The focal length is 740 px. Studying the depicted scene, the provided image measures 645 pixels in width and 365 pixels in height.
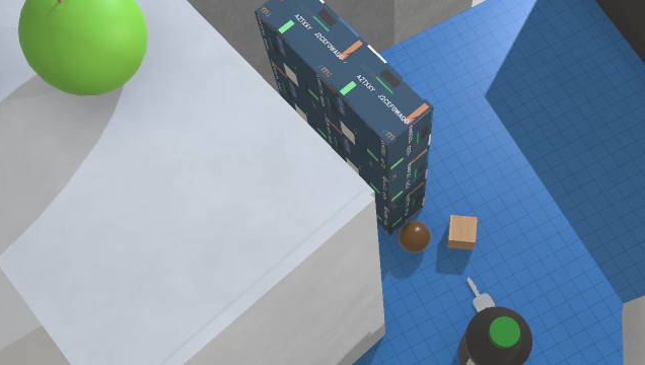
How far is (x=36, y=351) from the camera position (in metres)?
1.84

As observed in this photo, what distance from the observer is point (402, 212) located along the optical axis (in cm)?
88.8

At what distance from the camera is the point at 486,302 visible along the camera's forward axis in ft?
2.91

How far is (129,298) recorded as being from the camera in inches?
17.21

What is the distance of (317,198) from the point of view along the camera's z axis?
1.474 ft

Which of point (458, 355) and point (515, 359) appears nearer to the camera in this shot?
point (515, 359)

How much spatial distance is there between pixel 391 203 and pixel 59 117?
0.43m

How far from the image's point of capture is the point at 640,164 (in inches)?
36.82

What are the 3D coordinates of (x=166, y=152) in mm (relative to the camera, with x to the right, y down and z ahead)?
(-99, -19, 470)

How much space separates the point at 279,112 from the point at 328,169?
5.2 cm

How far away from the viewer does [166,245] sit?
17.60 inches

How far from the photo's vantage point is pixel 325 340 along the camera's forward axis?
2.147 feet

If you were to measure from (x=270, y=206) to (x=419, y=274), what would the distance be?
49.5 cm

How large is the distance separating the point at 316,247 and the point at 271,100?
10.4cm

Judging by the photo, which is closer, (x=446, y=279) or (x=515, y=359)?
(x=515, y=359)

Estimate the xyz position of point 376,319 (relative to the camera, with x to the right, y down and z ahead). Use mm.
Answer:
(57, 144, 767)
